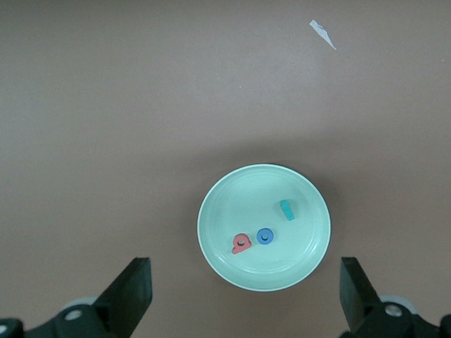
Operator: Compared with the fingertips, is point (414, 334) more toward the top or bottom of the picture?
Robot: Point (414, 334) is nearer the bottom of the picture than the fingertips.
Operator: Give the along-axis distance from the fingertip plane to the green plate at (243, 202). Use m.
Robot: About 0.324 meters along the axis.
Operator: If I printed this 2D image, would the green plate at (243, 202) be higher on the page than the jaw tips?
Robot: Yes.
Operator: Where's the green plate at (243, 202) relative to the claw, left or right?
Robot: left
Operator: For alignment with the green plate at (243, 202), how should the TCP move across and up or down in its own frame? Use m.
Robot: It's 0.027 meters to the left and 0.056 meters down in the gripper's frame.
